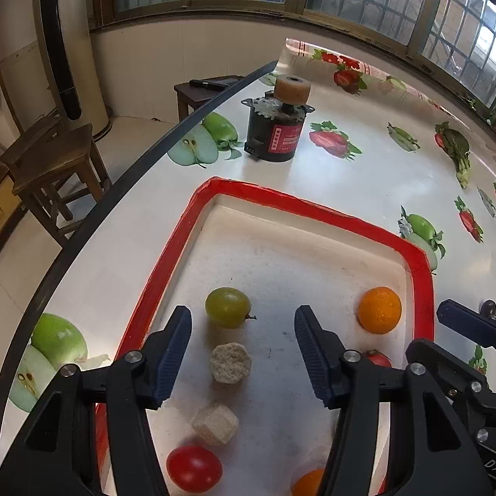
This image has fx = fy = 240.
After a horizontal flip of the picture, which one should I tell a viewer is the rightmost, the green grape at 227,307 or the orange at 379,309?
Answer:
the green grape
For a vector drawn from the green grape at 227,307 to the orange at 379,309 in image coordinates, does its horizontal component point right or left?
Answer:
right
